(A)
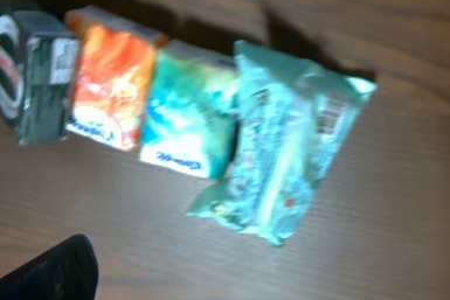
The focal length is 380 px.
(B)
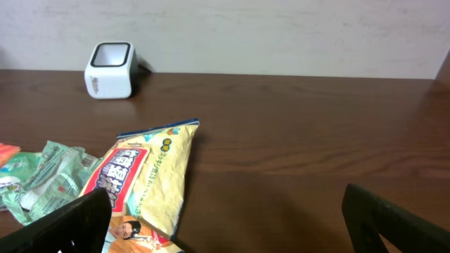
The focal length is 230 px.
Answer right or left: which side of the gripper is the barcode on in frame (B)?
left
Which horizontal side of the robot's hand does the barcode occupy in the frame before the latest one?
right
